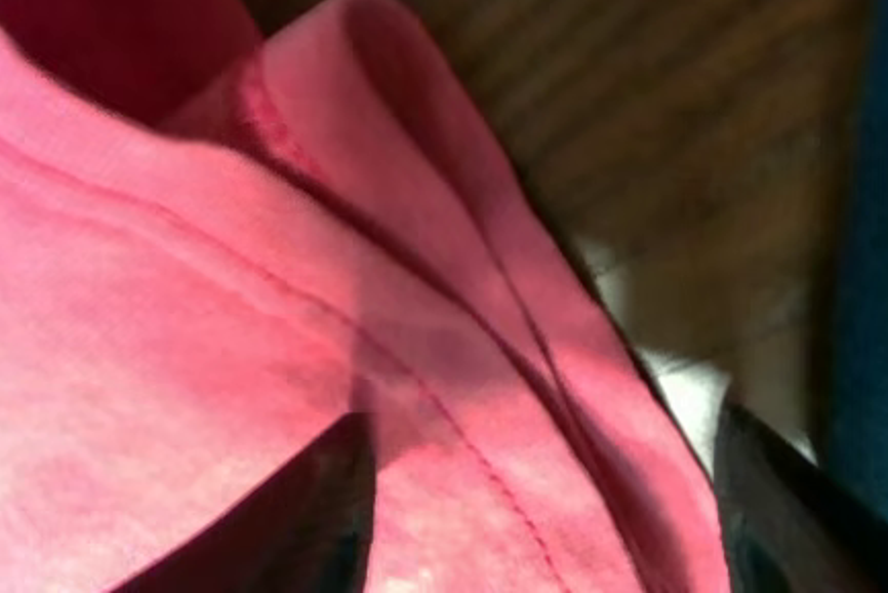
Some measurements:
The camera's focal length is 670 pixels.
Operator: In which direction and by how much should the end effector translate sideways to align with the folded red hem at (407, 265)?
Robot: 0.7 inches to the left.
